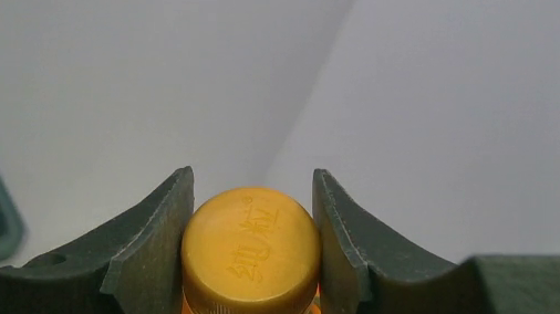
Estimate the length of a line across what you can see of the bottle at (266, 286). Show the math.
Actual size ≈ 3.6 cm
Endpoints: (183, 286), (317, 286)
Size in pixels = 317 − 183 = 134 px
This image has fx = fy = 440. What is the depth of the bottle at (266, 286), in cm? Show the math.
Depth = focal length × actual size ÷ size in pixels = 440 × 3.6 ÷ 134 = 11.8 cm
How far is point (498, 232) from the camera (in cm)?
67.2
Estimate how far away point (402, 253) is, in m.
0.078
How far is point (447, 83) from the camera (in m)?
0.715
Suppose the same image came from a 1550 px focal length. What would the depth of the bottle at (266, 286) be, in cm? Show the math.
Depth = focal length × actual size ÷ size in pixels = 1550 × 3.6 ÷ 134 = 41.6 cm
